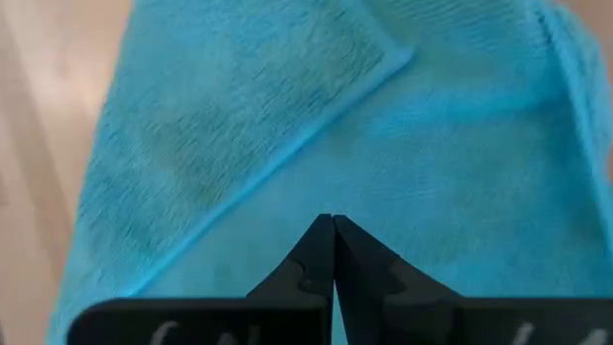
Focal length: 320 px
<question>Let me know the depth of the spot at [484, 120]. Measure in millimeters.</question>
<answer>It's roughly 111 mm from the lens.</answer>
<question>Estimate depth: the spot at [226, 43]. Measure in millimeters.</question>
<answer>That's 141 mm.</answer>
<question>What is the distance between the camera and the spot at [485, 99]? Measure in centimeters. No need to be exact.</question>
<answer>I'd say 11 cm.</answer>
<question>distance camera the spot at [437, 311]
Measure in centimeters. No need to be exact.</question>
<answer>It's 4 cm away.</answer>
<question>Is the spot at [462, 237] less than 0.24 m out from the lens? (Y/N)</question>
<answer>Y</answer>
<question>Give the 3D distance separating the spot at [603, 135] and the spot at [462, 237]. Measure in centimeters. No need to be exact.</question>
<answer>About 5 cm, straight-line.</answer>
